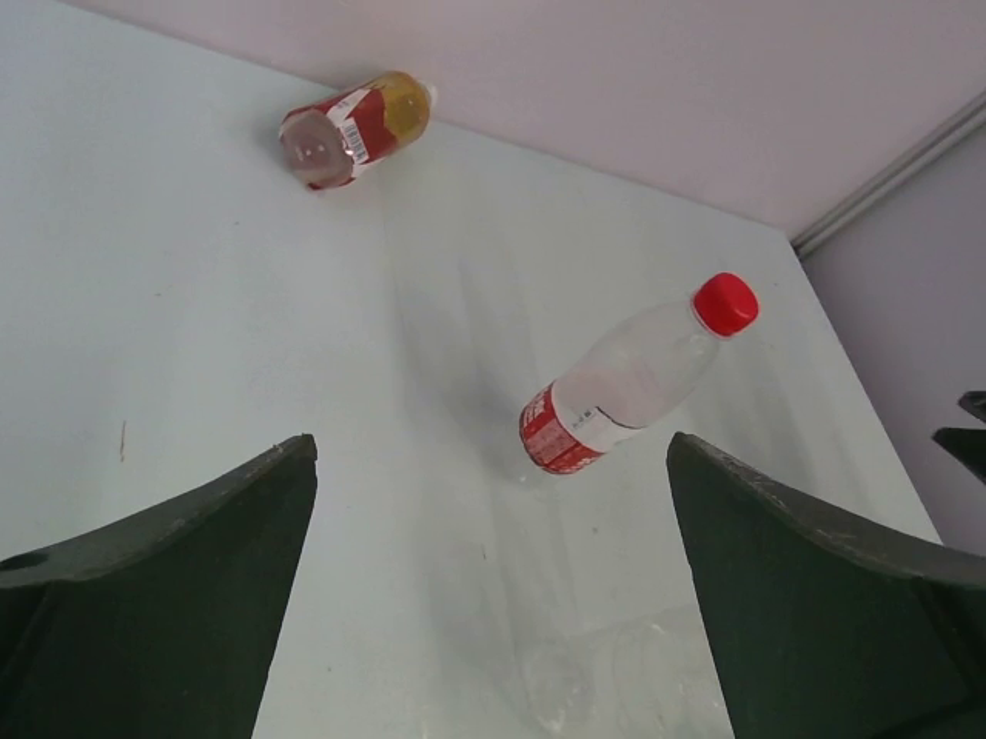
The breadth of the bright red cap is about 0.032 meters.
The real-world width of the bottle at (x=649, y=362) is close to 0.061 meters.
